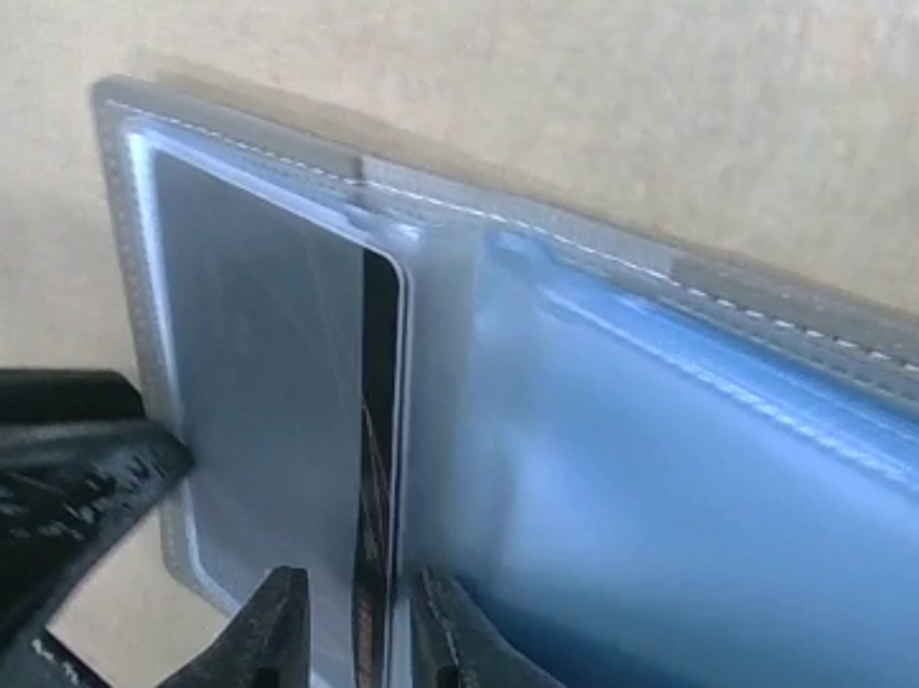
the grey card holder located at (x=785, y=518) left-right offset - right by 4.3 centimetres
